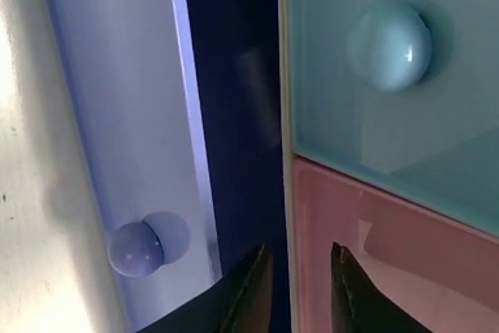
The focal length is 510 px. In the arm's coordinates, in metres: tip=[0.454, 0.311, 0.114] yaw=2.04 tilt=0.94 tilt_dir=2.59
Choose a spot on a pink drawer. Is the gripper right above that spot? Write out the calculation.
Pink drawer: at (464, 282)
Where the gripper would land: (254, 234)
Offset right in the image ≈ 0.011 m
Offset up in the image ≈ 0.007 m (measured in the arm's xy plane; from this camera angle, the point appears below the landing spot)
Image right, in the arm's axes = (cos(yaw), sin(yaw)) = (cos(2.04), sin(2.04)) = (-0.452, 0.892)
Image up, in the arm's axes = (-sin(yaw), cos(yaw)) = (-0.892, -0.452)
Move = offset right × image right + offset up × image up = 0.011 × (-0.452, 0.892) + 0.007 × (-0.892, -0.452) = (-0.011, 0.007) m
New position = tip + move = (0.454, 0.311) + (-0.011, 0.007) = (0.443, 0.318) m
Length of the move = √((-0.011)² + 0.007²) = 0.013 m
Lined up (within 0.02 m)? 0.013 < 0.02, so yes
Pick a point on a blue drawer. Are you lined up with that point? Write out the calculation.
Blue drawer: at (446, 7)
Where the gripper would land: (254, 234)
Offset right in the image ≈ 0.008 m
Offset up in the image ≈ 0.071 m
Image right, in the arm's axes = (cos(yaw), sin(yaw)) = (cos(2.04), sin(2.04)) = (-0.452, 0.892)
Image up, in the arm's axes = (-sin(yaw), cos(yaw)) = (-0.892, -0.452)
Move = offset right × image right + offset up × image up = 0.008 × (-0.452, 0.892) + 0.071 × (-0.892, -0.452) = (-0.067, -0.025) m
New position = tip + move = (0.454, 0.311) + (-0.067, -0.025) = (0.387, 0.286) m
Length of the move = √((-0.067)² + (-0.025)²) = 0.072 m
Lined up (within 0.02 m)? 0.072 ≥ 0.02, so no
